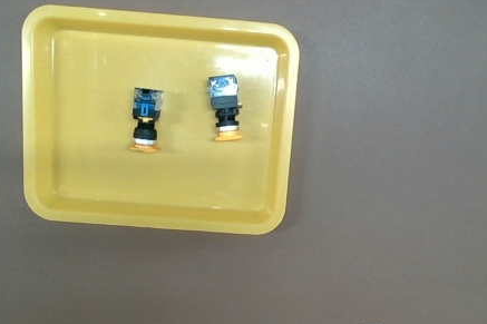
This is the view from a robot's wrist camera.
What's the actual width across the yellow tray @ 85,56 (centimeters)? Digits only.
33.0
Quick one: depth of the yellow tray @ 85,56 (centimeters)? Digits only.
53.9
